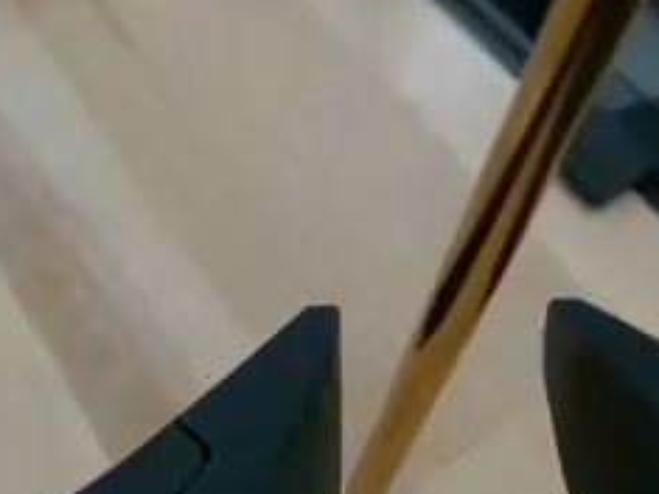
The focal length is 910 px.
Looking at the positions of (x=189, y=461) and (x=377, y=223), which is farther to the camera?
(x=377, y=223)

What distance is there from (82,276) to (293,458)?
189 millimetres

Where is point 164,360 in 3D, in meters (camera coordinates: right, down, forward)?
(-0.043, 0.029, 0.240)

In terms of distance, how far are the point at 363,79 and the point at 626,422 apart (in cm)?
24.2

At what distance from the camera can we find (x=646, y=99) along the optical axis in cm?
31.8

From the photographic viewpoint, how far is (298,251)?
0.266 metres

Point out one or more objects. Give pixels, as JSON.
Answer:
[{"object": "slim gold stem", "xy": [542, 138]}]

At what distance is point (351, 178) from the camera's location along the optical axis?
285mm

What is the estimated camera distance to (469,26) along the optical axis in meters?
0.335

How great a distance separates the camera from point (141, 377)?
0.773 ft

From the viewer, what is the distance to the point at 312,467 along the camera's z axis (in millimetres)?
81

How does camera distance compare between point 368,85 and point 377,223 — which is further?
point 368,85

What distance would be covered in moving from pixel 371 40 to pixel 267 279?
111mm

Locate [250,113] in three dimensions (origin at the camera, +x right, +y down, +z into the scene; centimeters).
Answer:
(-2.5, -4.4, 29.4)

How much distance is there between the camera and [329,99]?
0.303 meters

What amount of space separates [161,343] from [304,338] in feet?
0.506

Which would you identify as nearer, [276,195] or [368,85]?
[276,195]

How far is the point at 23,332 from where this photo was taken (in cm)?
23.8
